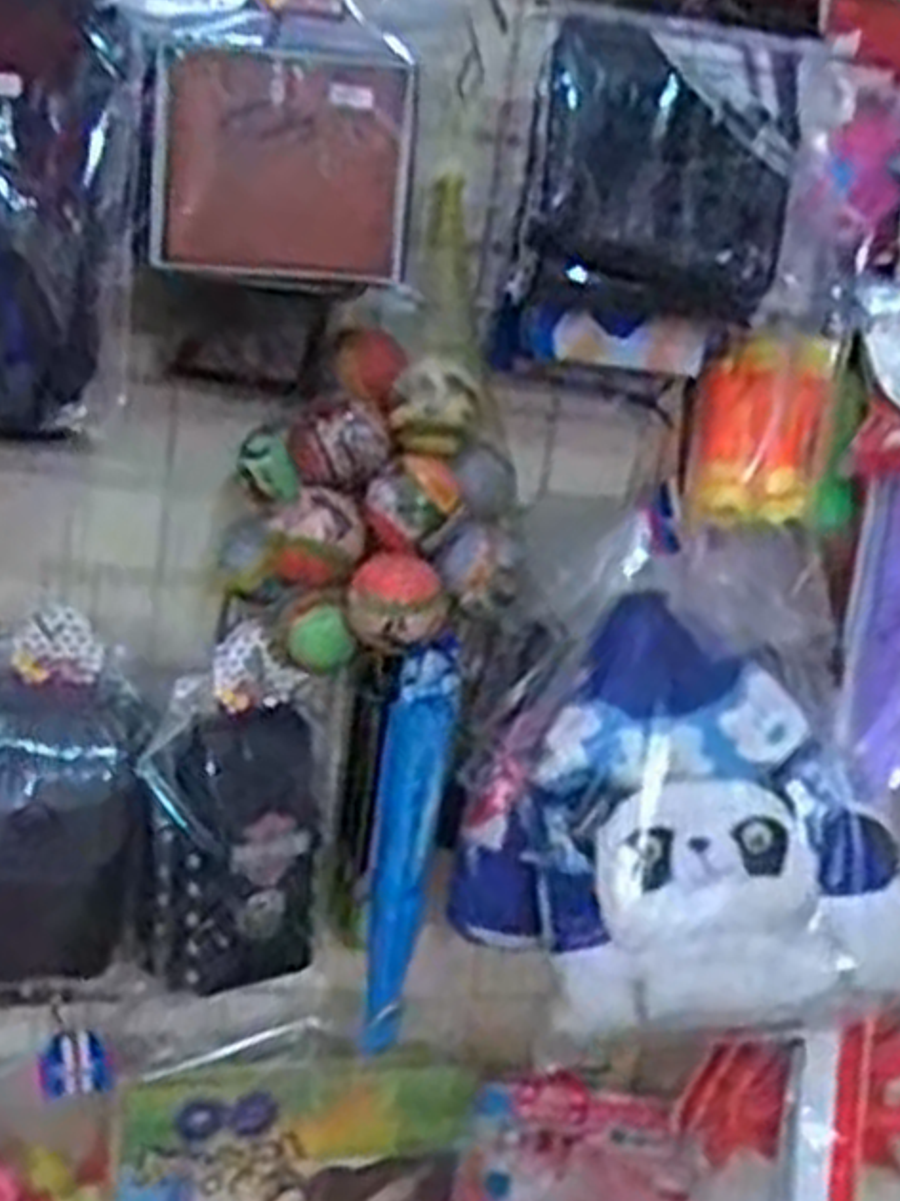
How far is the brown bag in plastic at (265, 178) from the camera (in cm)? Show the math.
Edge pixels: (151, 168), (411, 166)
Physical span ≈ 12.3 cm
Span in the image = √((411 − 151)² + (168 − 166)²) = 260 px
Focal length ≈ 1440 px
Depth = focal length × physical span / span in the image = 1440 × 12.3 / 260 = 68.1 cm
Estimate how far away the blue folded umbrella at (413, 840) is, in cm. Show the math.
Edge pixels: (440, 638), (363, 1052)
Physical span ≈ 24.9 cm
Span in the image = √((440 − 363)² + (1052 − 638)²) = 421 px
Depth = focal length × physical span / span in the image = 1440 × 24.9 / 421 = 85.2 cm
